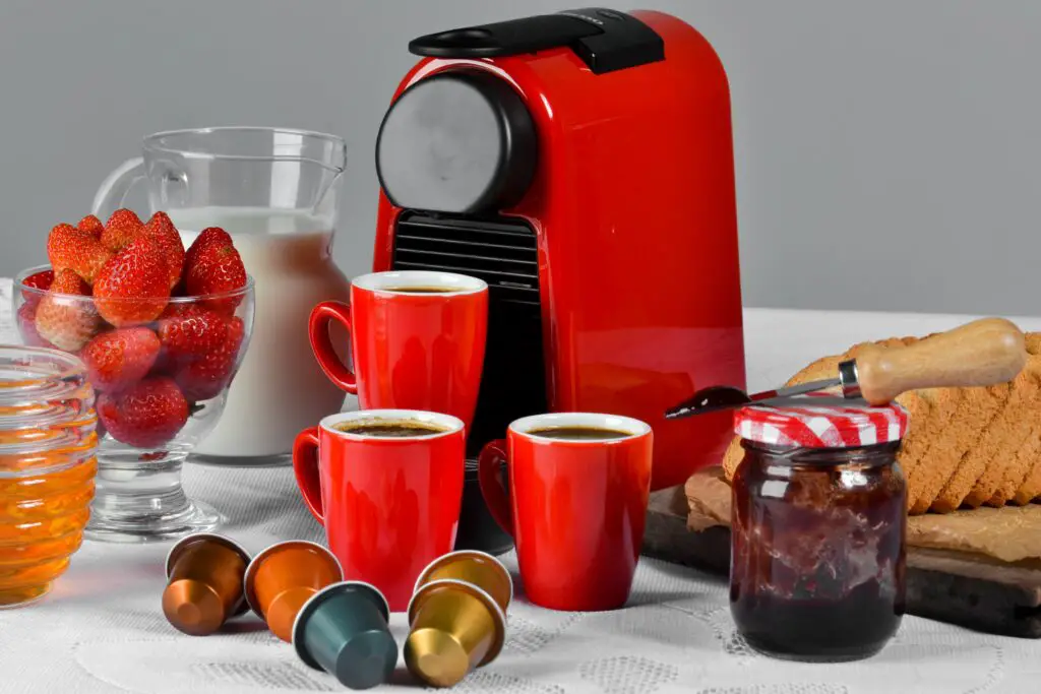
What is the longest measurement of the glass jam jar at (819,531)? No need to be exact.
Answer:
around 9 centimetres
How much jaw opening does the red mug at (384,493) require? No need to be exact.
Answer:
around 6 centimetres
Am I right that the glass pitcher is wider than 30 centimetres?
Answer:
no
